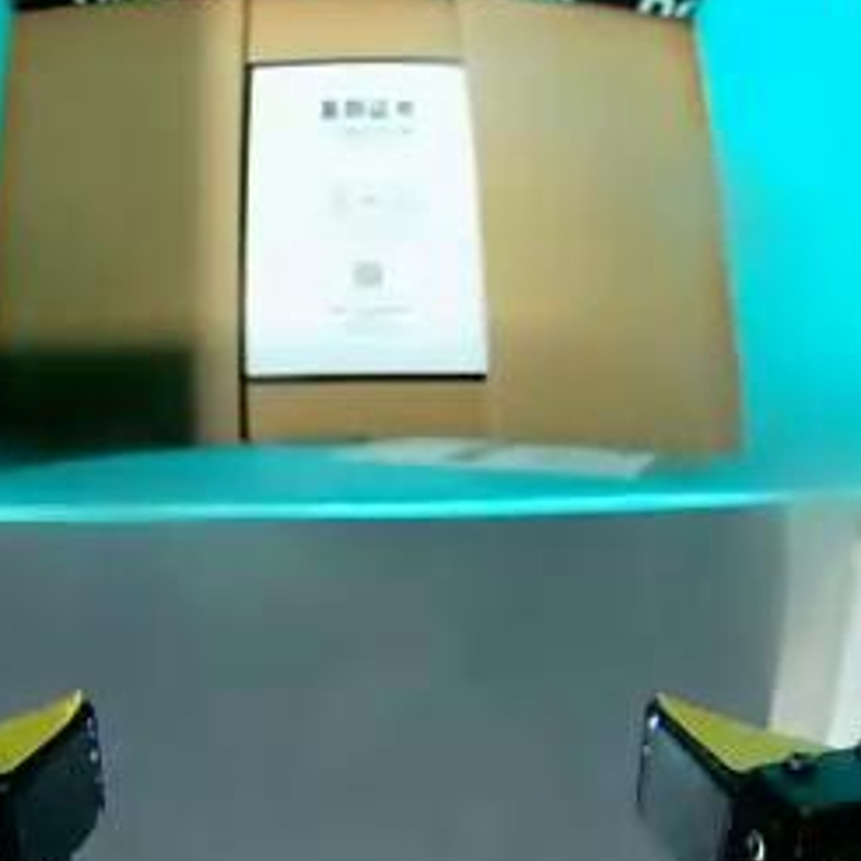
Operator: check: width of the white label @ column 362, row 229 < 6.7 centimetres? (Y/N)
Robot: N
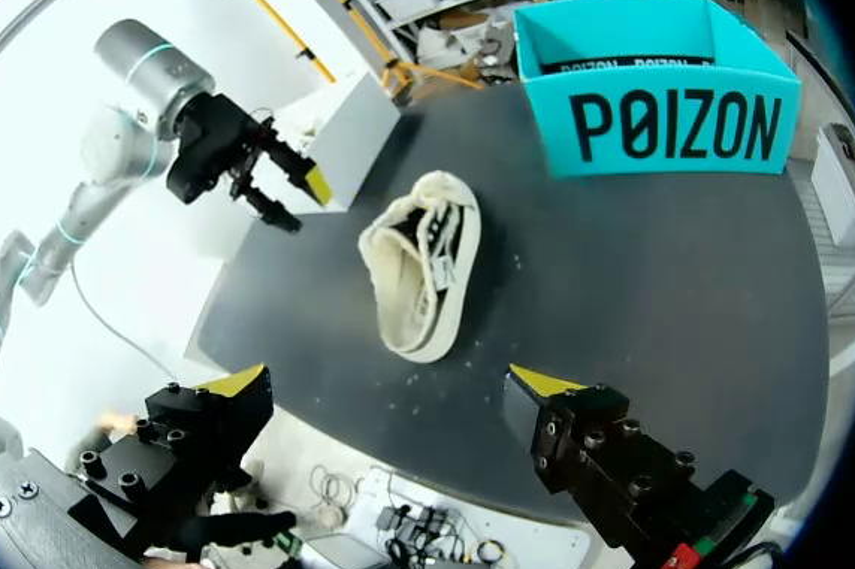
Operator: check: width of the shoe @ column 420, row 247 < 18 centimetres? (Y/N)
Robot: Y
